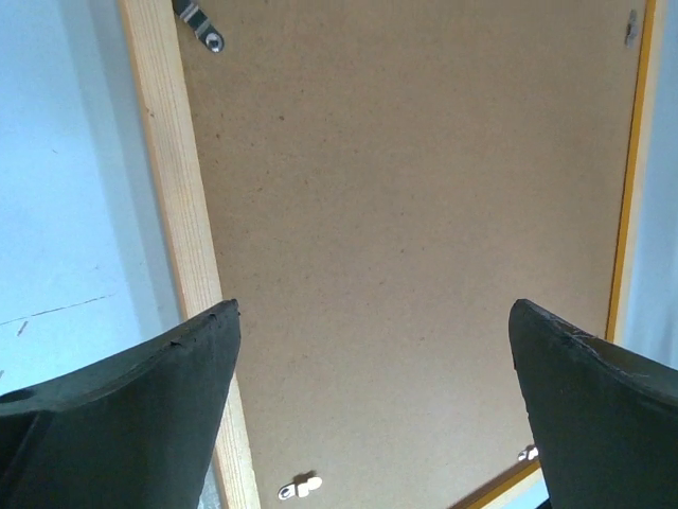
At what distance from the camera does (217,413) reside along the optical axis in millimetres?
132

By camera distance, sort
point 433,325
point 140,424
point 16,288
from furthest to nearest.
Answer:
point 433,325 → point 16,288 → point 140,424

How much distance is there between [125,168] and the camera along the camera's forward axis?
0.595ft

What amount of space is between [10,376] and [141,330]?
0.046m

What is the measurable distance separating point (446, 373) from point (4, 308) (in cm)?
22.8

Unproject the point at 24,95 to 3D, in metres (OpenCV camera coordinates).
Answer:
(-0.105, -0.053, 0.162)

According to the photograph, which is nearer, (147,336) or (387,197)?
(147,336)

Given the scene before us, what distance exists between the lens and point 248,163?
0.650 feet

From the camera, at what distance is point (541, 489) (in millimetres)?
386

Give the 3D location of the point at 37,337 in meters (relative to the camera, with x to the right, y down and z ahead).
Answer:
(-0.114, 0.032, 0.182)

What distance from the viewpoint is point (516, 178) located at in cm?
27.3

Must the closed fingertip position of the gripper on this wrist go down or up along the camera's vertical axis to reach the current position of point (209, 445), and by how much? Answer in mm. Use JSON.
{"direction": "down", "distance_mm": 32}

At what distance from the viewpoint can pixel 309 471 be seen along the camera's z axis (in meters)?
0.254

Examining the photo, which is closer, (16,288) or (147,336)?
(16,288)

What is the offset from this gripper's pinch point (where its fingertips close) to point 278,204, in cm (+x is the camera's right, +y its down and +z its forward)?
(-3.9, -4.2, 6.0)

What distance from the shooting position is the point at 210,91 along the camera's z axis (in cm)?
18.2

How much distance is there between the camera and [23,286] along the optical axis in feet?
0.577

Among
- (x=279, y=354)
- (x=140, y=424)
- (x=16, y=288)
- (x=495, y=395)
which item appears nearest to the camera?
(x=140, y=424)

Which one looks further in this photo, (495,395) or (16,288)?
(495,395)

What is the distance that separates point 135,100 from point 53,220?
5.3 centimetres

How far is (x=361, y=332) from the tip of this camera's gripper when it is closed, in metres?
0.102

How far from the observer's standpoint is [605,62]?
0.287 m

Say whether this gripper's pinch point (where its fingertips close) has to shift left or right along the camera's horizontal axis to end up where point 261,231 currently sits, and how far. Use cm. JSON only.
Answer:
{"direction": "left", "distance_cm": 4.6}

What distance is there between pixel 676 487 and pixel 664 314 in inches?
18.49

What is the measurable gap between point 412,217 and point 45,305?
0.549ft

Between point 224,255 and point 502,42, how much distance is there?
18.5 centimetres

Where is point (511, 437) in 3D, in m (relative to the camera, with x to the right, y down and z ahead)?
(0.132, 0.141, 0.339)
